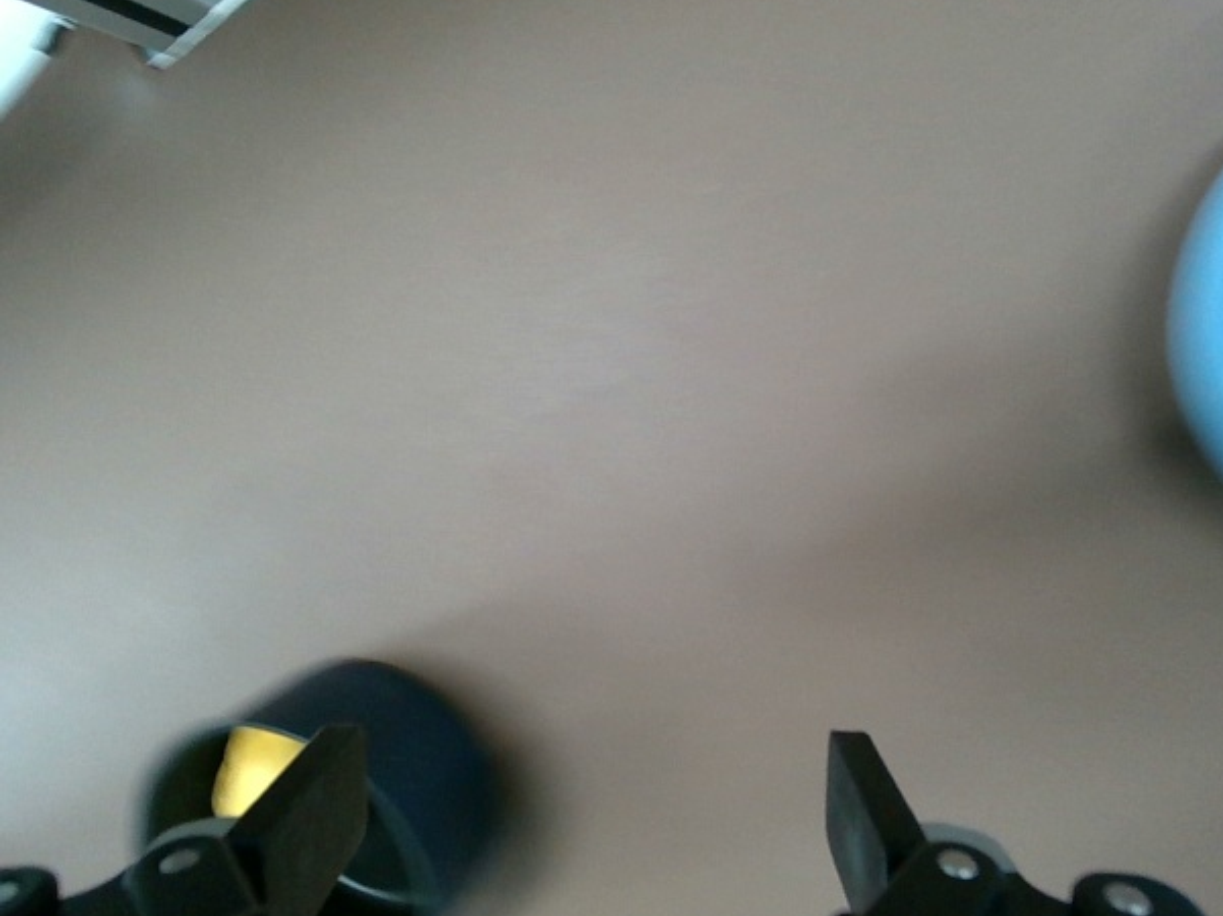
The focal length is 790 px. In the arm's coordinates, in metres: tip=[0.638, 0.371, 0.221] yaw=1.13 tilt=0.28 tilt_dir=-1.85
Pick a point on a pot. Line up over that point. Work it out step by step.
Pot: at (387, 754)
Where the gripper would land: (755, 514)
Error right in the image ≈ -0.169 m
Error up in the image ≈ -0.115 m
Image right, in the arm's axes = (cos(yaw), sin(yaw)) = (cos(1.13), sin(1.13)) = (0.427, 0.904)
Image up, in the arm's axes = (-sin(yaw), cos(yaw)) = (-0.904, 0.427)
Move = error right · image right + error up · image up = -0.169 · (0.427, 0.904) + (-0.115) · (-0.904, 0.427) = (0.032, -0.202) m
Goal = tip + move = (0.638, 0.371) + (0.032, -0.202) = (0.670, 0.169) m
Distance to move = √(0.032² + (-0.202)²) = 0.205 m
Lined up before the move (within 0.02 m)? 0.205 ≥ 0.02, so no
